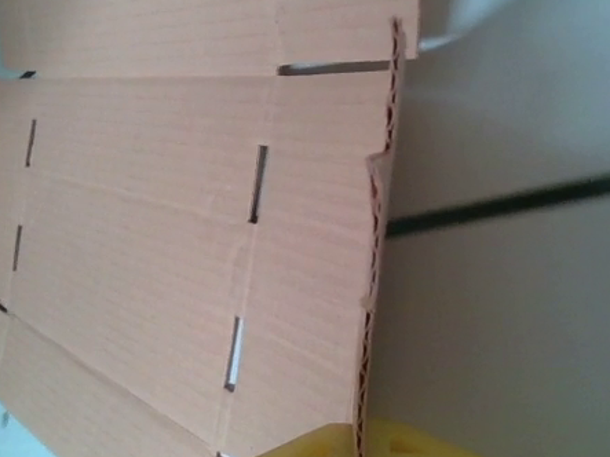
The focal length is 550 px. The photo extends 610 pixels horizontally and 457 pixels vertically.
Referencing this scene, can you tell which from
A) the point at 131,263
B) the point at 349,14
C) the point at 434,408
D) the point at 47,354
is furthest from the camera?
the point at 47,354

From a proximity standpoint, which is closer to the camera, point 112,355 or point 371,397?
point 371,397

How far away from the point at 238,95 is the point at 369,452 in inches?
4.17

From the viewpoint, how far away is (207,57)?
163 millimetres

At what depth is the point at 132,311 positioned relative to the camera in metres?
0.18

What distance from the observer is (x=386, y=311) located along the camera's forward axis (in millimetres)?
116

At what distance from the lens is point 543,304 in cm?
9.3

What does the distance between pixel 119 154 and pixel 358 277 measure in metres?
0.11

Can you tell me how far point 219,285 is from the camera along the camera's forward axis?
0.15 m

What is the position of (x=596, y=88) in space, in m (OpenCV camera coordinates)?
(0.051, -0.024, 0.091)

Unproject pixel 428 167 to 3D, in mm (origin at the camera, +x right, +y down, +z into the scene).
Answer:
(26, -13, 112)

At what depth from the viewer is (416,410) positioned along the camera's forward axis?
109 mm

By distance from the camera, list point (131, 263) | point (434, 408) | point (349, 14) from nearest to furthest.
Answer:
1. point (434, 408)
2. point (349, 14)
3. point (131, 263)

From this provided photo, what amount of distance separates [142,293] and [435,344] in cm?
10.1

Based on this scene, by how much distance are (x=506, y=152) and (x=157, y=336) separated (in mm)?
115

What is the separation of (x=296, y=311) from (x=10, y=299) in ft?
0.53

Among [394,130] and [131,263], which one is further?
[131,263]

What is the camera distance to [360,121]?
12.4 cm

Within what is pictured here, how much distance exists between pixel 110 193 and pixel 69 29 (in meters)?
0.08

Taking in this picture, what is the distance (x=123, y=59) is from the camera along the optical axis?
193 mm

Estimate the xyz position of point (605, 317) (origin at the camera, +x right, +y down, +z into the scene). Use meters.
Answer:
(0.050, 0.015, 0.086)

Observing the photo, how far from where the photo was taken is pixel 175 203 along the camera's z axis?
166mm
